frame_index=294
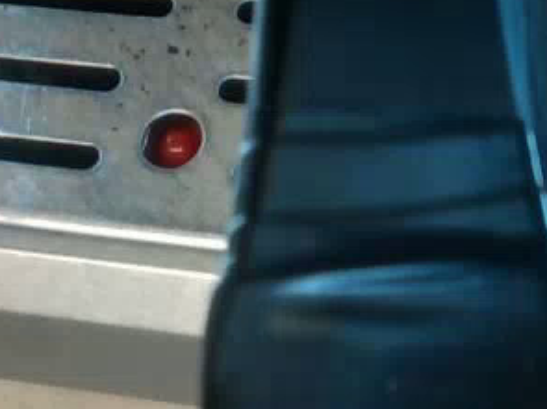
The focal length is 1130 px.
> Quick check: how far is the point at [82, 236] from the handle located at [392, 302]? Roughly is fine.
They're about 5 inches apart.
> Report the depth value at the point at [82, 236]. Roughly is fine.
That's 8 inches.
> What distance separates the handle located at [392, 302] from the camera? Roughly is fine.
Somewhere near 3 inches.
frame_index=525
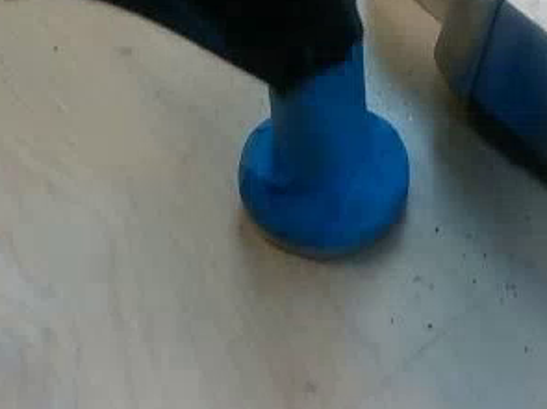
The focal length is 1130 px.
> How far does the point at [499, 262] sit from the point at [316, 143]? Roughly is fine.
I get 3 inches.
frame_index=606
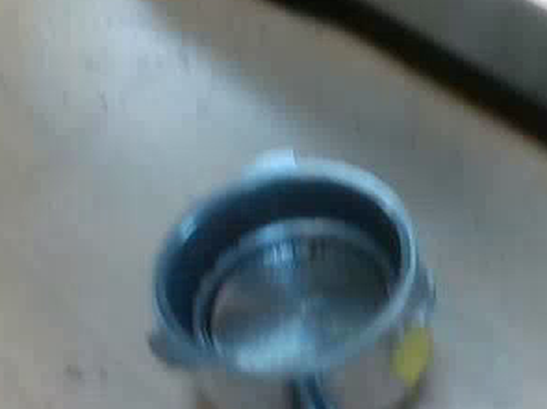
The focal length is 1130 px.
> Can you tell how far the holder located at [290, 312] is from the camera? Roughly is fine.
It's about 10 inches away.
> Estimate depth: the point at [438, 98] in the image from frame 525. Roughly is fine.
It's about 14 inches away.
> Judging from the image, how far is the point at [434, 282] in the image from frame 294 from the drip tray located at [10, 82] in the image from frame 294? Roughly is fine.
The distance is about 6 inches.
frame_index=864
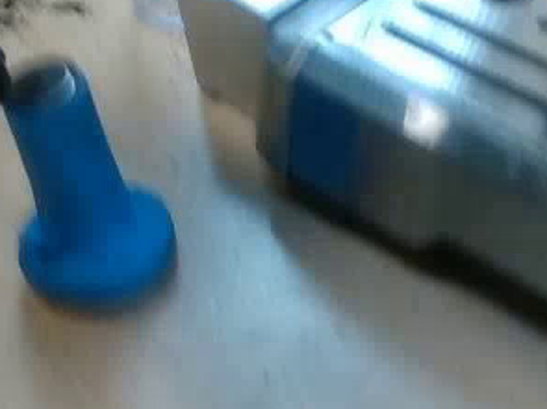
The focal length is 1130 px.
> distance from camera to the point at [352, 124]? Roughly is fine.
14 inches or so.
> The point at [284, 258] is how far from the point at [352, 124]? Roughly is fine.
The distance is about 2 inches.
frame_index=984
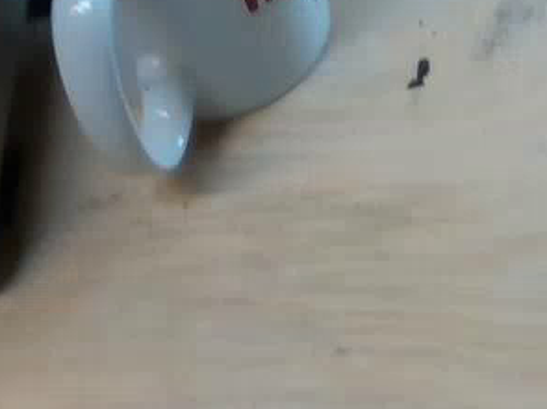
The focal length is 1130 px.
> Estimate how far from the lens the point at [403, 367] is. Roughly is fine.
12 inches, roughly.
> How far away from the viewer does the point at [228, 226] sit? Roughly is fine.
Roughly 14 inches.
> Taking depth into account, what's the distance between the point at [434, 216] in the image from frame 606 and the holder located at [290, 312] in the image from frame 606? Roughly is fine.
approx 2 inches
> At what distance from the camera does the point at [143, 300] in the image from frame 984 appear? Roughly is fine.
About 14 inches.
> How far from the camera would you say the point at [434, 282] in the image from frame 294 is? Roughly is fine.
Depth: 4 inches.
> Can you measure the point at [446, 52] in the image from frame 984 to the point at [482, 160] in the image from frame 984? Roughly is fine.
approx 2 inches
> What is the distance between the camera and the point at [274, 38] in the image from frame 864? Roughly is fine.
Depth: 15 inches.
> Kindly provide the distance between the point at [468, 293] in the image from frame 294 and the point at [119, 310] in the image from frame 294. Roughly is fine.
About 5 inches.
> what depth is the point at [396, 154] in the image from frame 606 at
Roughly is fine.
I'd estimate 13 inches.
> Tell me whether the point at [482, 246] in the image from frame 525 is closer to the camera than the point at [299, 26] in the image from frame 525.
no
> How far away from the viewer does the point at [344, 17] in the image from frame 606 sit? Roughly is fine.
Looks like 14 inches.
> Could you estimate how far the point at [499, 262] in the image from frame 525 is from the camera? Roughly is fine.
That's 13 inches.
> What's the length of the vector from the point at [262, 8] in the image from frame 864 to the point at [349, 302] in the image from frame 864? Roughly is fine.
4 inches or so.
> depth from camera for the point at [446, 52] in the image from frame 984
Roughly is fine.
I'd say 15 inches.
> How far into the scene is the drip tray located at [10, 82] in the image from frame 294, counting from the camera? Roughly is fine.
The depth is 8 inches.
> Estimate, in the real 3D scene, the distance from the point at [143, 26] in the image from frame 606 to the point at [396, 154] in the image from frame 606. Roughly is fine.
Looks like 4 inches.
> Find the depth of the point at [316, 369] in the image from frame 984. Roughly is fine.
Roughly 12 inches.
